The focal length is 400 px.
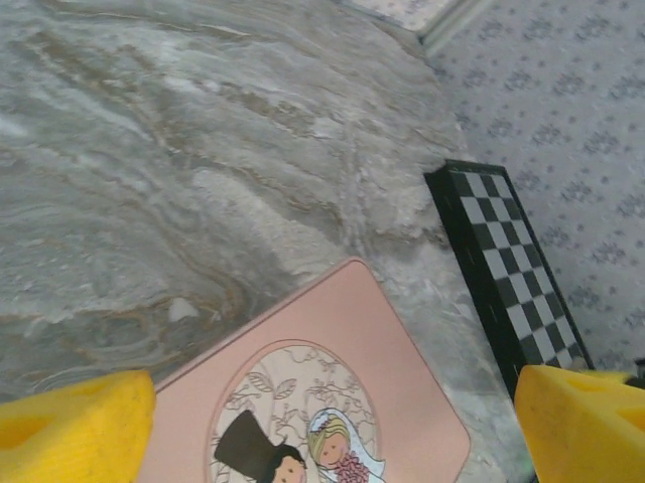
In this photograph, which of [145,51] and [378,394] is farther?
[145,51]

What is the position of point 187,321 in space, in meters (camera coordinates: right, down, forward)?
(-0.105, 0.060, 0.297)

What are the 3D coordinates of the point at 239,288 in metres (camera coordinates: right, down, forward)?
(-0.074, 0.039, 0.333)

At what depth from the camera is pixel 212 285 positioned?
320 mm

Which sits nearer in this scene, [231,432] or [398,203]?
[231,432]

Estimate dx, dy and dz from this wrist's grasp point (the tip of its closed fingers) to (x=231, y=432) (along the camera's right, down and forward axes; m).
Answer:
(-0.051, 0.063, 0.109)

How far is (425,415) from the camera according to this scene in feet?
0.94

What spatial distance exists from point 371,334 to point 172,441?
148mm

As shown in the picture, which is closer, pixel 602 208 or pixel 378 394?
pixel 378 394

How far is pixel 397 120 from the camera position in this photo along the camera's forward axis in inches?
23.54

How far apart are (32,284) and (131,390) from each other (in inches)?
8.58

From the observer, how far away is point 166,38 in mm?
388

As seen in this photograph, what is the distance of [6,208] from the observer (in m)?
0.25

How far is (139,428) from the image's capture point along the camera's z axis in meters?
0.09

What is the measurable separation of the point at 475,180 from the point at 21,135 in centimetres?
53.2

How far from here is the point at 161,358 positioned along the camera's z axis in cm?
27.6

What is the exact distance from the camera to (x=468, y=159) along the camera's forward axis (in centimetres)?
69.4

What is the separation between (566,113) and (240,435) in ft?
2.40

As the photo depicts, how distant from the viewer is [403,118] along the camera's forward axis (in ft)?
2.01

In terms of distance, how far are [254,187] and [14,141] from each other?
186 millimetres

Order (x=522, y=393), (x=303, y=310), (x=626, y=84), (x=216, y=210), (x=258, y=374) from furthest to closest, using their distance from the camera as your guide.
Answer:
1. (x=626, y=84)
2. (x=216, y=210)
3. (x=303, y=310)
4. (x=258, y=374)
5. (x=522, y=393)

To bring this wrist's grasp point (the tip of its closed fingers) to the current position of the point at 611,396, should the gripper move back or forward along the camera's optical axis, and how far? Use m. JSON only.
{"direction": "back", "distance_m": 0.021}

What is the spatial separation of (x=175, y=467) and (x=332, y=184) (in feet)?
1.08

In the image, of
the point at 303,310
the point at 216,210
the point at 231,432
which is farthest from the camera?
the point at 216,210

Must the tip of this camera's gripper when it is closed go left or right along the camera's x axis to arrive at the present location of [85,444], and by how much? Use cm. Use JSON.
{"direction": "left", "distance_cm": 4.4}

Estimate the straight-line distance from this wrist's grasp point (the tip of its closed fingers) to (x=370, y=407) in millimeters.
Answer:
185

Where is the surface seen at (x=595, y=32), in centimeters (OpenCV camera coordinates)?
(43.1, -33.7, 62.9)
